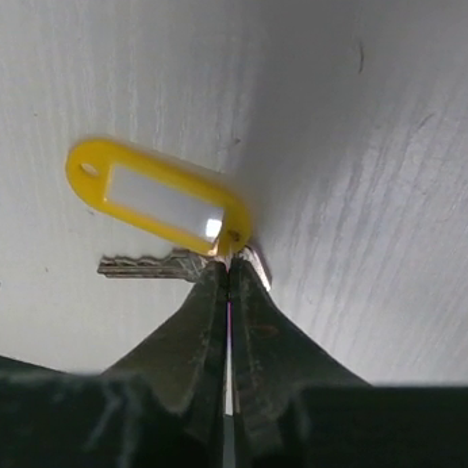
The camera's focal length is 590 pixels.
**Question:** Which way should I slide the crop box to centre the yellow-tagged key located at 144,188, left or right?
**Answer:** Left

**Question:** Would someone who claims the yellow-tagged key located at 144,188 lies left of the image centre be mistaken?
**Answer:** No

